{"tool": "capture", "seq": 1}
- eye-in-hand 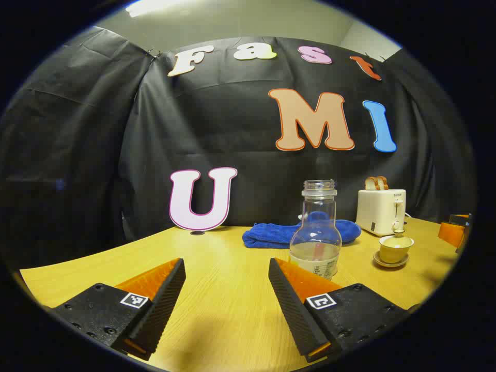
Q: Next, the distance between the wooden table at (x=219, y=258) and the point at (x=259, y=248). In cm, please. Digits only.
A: 12.0
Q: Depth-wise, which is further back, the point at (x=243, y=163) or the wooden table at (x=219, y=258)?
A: point at (x=243, y=163)
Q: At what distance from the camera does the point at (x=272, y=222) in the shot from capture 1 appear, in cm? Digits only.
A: 67.3
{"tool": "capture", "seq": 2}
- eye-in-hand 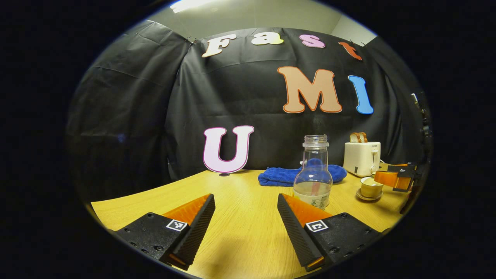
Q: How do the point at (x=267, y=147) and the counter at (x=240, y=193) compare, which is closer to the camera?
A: counter at (x=240, y=193)
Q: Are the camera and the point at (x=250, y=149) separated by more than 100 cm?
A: No.
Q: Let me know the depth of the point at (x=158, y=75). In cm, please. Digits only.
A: 60.3
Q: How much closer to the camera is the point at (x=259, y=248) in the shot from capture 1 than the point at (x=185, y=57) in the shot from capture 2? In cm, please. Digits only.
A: 32.9
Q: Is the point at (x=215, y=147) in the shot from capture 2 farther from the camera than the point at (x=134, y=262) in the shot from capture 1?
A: Yes.
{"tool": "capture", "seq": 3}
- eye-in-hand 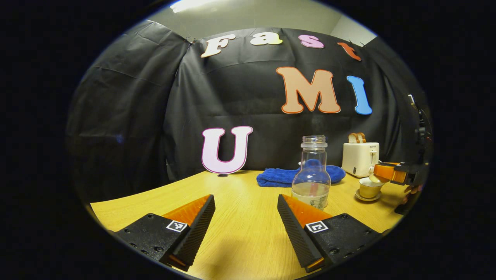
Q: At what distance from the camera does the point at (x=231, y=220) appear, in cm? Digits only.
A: 21.0
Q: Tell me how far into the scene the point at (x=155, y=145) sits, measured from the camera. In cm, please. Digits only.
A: 72.0
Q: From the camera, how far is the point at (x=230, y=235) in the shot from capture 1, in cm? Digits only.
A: 55.8
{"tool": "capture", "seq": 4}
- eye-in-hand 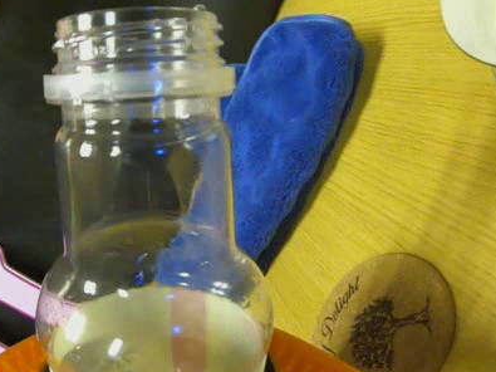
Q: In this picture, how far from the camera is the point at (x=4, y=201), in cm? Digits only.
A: 45.6
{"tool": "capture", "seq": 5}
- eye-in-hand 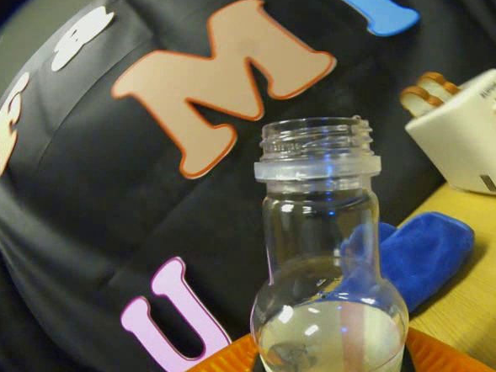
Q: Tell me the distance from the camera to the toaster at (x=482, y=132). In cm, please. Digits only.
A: 21.8
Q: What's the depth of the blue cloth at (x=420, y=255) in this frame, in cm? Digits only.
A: 23.3
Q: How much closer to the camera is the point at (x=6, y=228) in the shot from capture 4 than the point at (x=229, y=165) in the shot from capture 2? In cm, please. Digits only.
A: 16.7
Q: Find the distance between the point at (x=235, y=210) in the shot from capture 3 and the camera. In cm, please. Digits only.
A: 25.4
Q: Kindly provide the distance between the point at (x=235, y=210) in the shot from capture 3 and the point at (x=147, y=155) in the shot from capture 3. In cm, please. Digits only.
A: 77.4
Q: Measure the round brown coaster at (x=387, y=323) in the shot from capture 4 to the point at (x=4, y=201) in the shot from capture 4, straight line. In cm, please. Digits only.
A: 48.1
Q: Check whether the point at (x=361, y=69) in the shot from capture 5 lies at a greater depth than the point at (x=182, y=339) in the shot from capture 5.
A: No.
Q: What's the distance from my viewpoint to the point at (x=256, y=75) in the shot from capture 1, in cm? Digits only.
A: 63.5
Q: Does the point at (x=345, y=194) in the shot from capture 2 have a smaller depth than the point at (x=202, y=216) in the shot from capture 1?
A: Yes.
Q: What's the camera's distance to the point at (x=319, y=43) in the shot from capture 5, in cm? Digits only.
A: 46.5
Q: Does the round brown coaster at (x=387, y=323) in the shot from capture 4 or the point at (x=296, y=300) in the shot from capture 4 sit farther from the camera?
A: point at (x=296, y=300) in the shot from capture 4
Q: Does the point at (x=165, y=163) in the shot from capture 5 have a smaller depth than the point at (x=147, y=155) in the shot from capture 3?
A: Yes.
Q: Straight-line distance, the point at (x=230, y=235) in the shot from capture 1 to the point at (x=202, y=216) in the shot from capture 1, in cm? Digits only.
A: 14.7
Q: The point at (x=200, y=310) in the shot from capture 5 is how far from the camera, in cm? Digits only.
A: 48.8
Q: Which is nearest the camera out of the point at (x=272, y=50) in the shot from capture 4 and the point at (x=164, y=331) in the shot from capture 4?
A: point at (x=164, y=331) in the shot from capture 4
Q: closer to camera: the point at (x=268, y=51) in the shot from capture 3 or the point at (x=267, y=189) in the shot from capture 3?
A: point at (x=267, y=189) in the shot from capture 3
